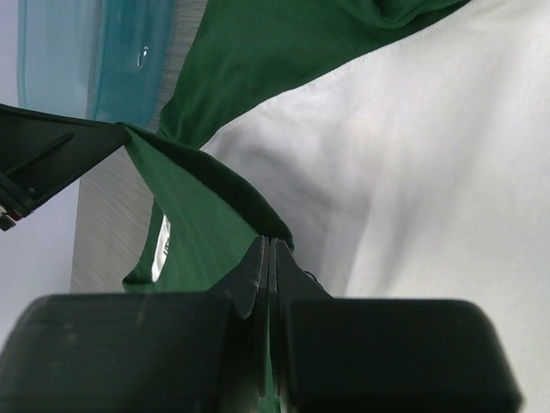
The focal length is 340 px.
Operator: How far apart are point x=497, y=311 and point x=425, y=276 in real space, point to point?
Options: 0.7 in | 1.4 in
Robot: 1.4 in
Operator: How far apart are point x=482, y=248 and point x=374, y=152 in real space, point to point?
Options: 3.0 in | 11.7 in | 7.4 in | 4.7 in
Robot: 3.0 in
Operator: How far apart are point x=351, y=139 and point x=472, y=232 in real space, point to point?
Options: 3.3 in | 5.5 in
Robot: 3.3 in
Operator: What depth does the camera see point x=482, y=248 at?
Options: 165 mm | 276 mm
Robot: 165 mm
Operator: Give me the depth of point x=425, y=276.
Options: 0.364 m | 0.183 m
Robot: 0.183 m
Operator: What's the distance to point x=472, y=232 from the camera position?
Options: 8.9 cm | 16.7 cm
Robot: 16.7 cm
